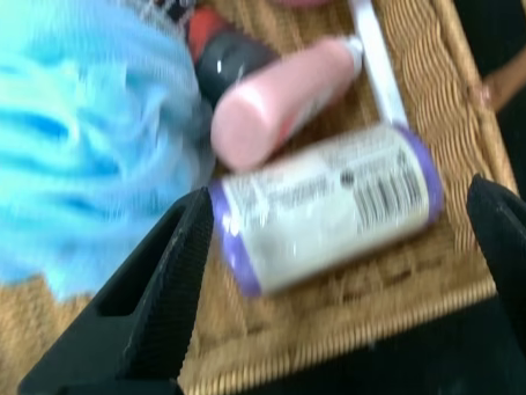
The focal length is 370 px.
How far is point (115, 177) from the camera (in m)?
0.139
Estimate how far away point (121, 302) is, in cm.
7.9
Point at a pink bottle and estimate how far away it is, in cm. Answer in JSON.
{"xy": [283, 99], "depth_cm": 18.3}
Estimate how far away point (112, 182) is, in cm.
13.7
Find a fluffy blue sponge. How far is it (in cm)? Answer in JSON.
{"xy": [51, 162], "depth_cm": 12.6}
